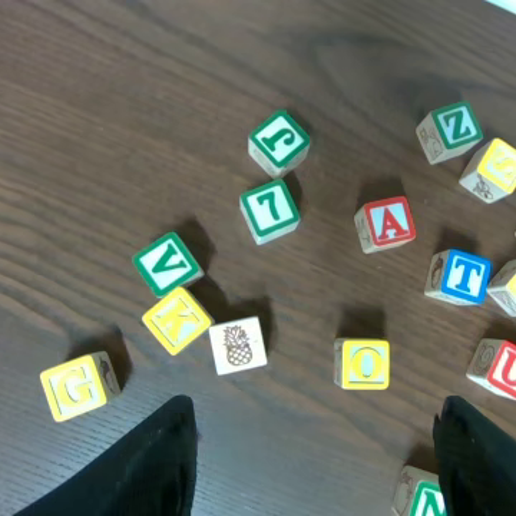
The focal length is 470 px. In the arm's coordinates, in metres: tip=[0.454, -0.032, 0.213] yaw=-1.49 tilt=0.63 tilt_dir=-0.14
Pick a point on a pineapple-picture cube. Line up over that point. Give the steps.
Pineapple-picture cube: at (238, 343)
Spot straight below the gripper: (260, 362)
Gap right in the picture ≈ -0.014 m
Gap up in the picture ≈ 0.012 m
Picture right, in the arm's axes = (cos(yaw), sin(yaw)) = (cos(-1.49), sin(-1.49)) = (0.081, -0.997)
Picture up, in the arm's axes = (-sin(yaw), cos(yaw)) = (0.997, 0.081)
Move = gap right × picture right + gap up × picture up = -0.014 × (0.081, -0.997) + 0.012 × (0.997, 0.081) = (0.011, 0.015) m
Target = tip + move = (0.454, -0.032) + (0.011, 0.015) = (0.465, -0.017) m
Distance to move = √(0.011² + 0.015²) = 0.019 m
Lined up to begin with (within 0.02 m)? 0.019 < 0.02, so yes
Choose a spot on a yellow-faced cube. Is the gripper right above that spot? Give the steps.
Yellow-faced cube: at (177, 320)
Spot straight below the gripper: (260, 362)
Gap right in the picture ≈ -0.050 m
Gap up in the picture ≈ 0.025 m
Picture right, in the arm's axes = (cos(yaw), sin(yaw)) = (cos(-1.49), sin(-1.49)) = (0.081, -0.997)
Picture up, in the arm's axes = (-sin(yaw), cos(yaw)) = (0.997, 0.081)
Move = gap right × picture right + gap up × picture up = -0.050 × (0.081, -0.997) + 0.025 × (0.997, 0.081) = (0.021, 0.052) m
Target = tip + move = (0.454, -0.032) + (0.021, 0.052) = (0.475, 0.020) m
Distance to move = √(0.021² + 0.052²) = 0.056 m
Lined up (within 0.02 m)? 0.056 ≥ 0.02, so no
